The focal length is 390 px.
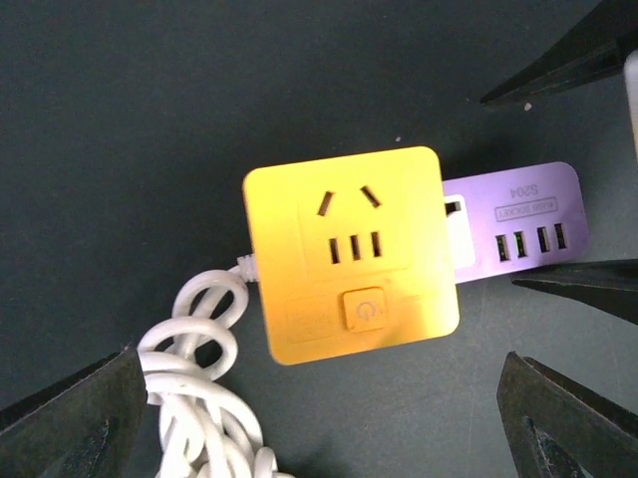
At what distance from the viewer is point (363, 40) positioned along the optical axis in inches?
8.27

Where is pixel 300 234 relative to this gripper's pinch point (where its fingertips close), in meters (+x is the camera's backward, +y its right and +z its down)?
(-0.016, -0.006, -0.035)

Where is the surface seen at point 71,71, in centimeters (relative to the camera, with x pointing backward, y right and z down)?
(-19.2, -12.4, -8.5)

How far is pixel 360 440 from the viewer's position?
8.01 inches

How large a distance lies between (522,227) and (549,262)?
0.02 meters

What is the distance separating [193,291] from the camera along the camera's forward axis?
17.8cm

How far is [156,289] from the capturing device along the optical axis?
7.63 inches

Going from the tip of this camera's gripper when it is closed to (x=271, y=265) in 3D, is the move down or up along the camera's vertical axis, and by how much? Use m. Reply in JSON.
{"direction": "up", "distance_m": 0.026}

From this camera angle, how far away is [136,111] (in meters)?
0.20

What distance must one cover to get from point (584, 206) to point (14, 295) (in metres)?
0.30

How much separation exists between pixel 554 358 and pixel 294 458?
0.502 feet

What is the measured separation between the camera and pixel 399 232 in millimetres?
115

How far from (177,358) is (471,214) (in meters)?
0.15

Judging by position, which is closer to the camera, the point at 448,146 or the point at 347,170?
the point at 347,170

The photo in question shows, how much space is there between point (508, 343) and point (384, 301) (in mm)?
137

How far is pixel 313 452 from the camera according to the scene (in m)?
0.20

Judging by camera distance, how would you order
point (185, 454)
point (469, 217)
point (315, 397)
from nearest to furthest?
1. point (185, 454)
2. point (469, 217)
3. point (315, 397)

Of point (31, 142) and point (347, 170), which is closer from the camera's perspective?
point (347, 170)

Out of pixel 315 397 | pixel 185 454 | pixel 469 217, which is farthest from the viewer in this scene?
pixel 315 397

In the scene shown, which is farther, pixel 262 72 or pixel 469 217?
pixel 262 72

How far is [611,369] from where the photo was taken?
221 millimetres

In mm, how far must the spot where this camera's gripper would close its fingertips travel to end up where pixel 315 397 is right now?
116

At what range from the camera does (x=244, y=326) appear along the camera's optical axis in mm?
198

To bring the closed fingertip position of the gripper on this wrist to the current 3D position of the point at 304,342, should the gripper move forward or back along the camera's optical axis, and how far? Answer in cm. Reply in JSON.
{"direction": "forward", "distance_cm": 1.7}

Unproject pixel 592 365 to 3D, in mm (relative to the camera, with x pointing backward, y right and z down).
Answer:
(-220, 155, 71)

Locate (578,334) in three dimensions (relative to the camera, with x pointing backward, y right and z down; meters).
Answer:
(-0.220, 0.147, 0.053)

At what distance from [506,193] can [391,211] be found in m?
0.10
